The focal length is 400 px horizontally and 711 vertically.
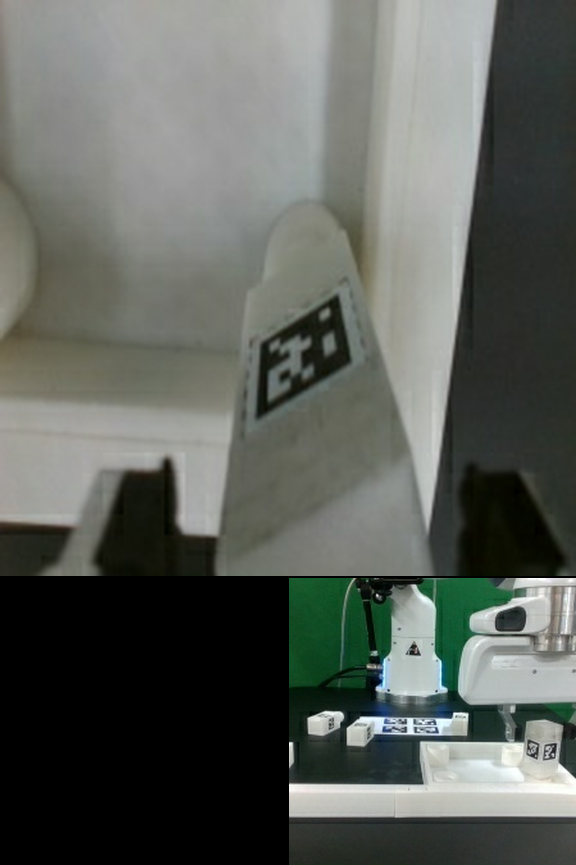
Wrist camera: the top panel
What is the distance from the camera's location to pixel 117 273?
0.509ft

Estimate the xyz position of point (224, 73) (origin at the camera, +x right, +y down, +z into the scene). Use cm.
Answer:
(-2.3, -4.1, 14.2)

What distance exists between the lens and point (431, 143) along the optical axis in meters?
0.12

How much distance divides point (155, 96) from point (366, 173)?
7.7 cm

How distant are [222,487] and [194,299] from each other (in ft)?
0.14

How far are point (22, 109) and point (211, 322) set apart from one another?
7.8 cm

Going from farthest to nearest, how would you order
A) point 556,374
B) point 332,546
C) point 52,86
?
1. point 556,374
2. point 52,86
3. point 332,546

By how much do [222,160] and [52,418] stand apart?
7.6 centimetres

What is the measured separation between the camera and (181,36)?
13.9 cm

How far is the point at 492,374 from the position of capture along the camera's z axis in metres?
0.17

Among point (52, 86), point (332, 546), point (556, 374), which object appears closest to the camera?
point (332, 546)

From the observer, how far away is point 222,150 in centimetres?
14.7

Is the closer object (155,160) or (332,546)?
(332,546)

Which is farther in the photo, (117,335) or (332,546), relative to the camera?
(117,335)

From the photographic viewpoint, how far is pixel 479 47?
0.378 feet

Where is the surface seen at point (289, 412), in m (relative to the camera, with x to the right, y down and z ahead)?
(-0.001, 0.014, 0.078)

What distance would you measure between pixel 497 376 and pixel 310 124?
0.321ft

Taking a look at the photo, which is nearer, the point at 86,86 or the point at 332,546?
the point at 332,546

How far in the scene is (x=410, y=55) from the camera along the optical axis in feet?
0.38

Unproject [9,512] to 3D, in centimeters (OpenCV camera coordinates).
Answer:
(-10.0, 4.6, 14.4)

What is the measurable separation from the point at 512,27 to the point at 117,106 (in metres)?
0.14

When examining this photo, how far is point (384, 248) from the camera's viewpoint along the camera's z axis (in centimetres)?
12.7

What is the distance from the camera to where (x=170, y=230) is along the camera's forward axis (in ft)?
0.50
